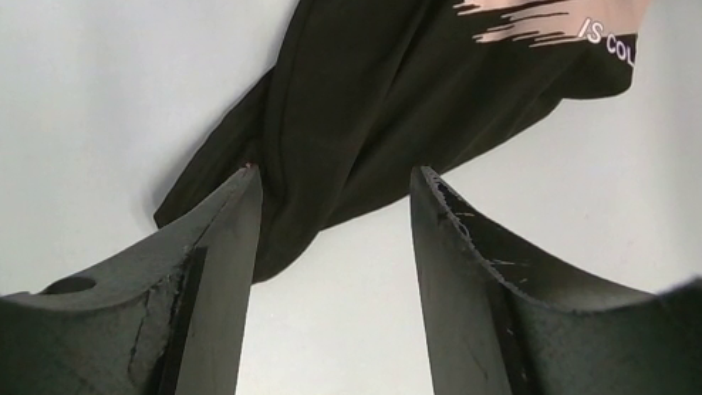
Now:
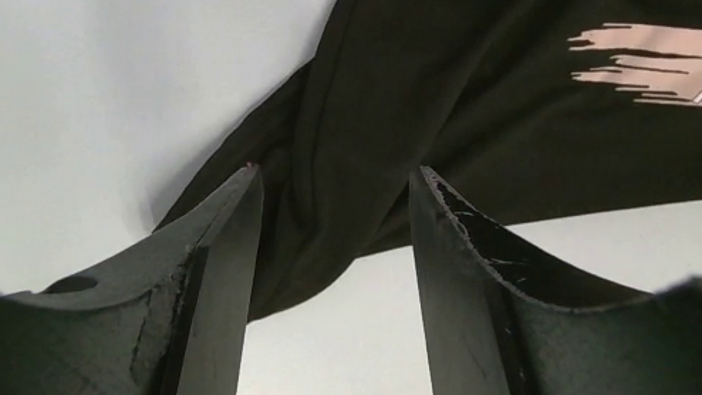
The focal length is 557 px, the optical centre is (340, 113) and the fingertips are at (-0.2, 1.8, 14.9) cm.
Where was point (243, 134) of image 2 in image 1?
[223, 131]
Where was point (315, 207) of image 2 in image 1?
[285, 181]
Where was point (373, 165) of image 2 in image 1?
[331, 142]
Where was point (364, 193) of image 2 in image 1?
[327, 166]
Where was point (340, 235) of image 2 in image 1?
[309, 203]
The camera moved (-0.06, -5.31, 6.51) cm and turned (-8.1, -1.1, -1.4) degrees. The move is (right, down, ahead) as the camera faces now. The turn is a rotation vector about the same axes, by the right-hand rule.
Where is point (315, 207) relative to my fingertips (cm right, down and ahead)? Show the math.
Same point in image 1: (285, 181)
Lens distortion: small
Corrected for the turn = (285, 181) rotated by (8.1, 1.1, 1.4) degrees = (295, 101)
Shift in y = 101 - 207 = -106 px
Pixels from centre = 101 - 113 = -12 px
Depth = (focal length · move down - pixels from centre · move ahead) / shift = (557 · (-5.31) - (-12) · 6.51) / (-106) = (-2957.67 - (-78.12)) / (-106) = -2879.55 / (-106) = 27.2 cm
Right of the camera = (x - centre x) · depth / focal length = (315 - 340) · 27.2 / 557 = -1.2 cm
Down from the camera = (y - centre y) · depth / focal length = (207 - 113) · 27.2 / 557 = 4.6 cm
Offset = (right, down, depth) - fingertips = (-1.2, 4.6, 27.2) - (-0.2, 1.8, 14.9) = (-1.0, 2.8, 12.3) cm
If I closed now, would that point be between the fingertips? no
